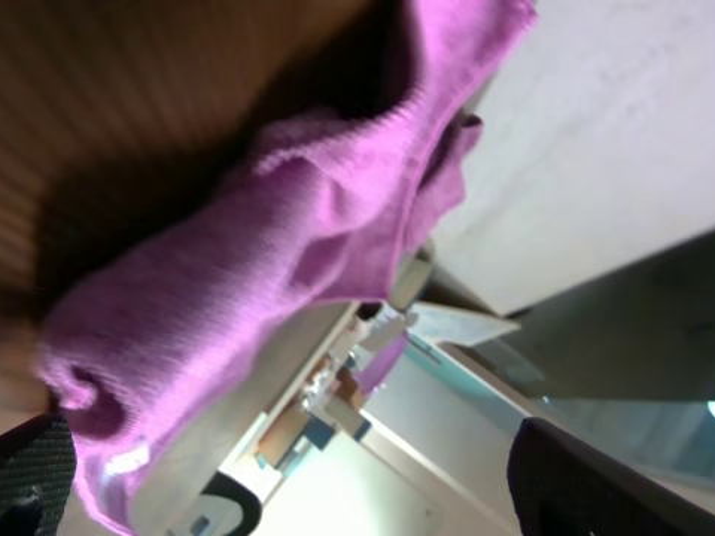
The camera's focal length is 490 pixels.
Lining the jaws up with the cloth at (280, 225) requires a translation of 1 mm to the left and 28 mm up.
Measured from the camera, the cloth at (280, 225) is 124 mm away.
